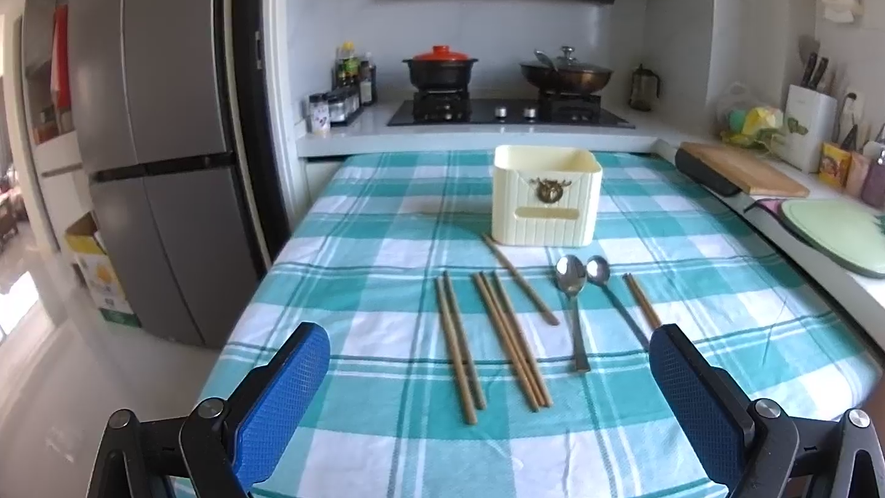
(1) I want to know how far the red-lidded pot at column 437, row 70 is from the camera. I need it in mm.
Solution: 1130 mm
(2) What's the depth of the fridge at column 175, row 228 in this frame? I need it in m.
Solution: 0.945 m
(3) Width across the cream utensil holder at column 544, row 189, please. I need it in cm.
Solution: 15.8 cm
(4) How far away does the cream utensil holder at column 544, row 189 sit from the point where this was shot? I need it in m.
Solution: 0.546 m
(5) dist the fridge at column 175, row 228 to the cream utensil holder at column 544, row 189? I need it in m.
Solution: 1.191 m
